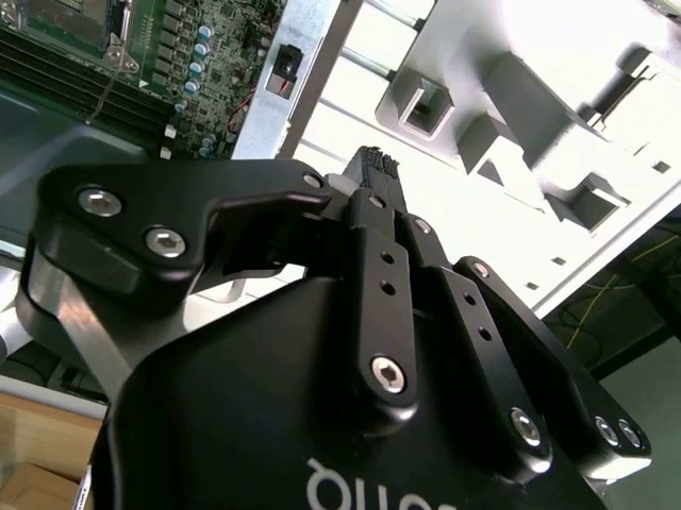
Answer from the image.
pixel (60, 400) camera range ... 104.2 cm.
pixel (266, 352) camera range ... 7.2 cm.
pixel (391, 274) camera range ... 9.7 cm.
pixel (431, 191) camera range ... 38.4 cm.
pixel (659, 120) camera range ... 31.2 cm.
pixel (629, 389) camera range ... 167.7 cm.
